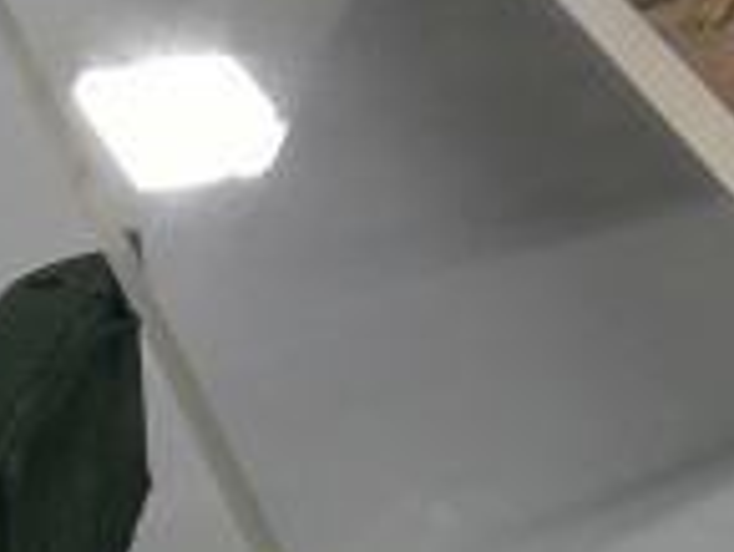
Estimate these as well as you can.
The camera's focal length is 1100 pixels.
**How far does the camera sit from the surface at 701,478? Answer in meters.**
It's about 0.187 meters away.

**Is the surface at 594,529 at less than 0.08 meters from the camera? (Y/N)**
N.

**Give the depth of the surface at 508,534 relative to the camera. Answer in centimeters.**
Depth: 16.5 centimeters.

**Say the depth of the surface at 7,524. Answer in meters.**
It's 0.066 meters away.

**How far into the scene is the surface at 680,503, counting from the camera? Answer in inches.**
Close to 7.2 inches.

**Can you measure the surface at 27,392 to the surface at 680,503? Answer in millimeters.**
Around 136 millimeters, point to point.

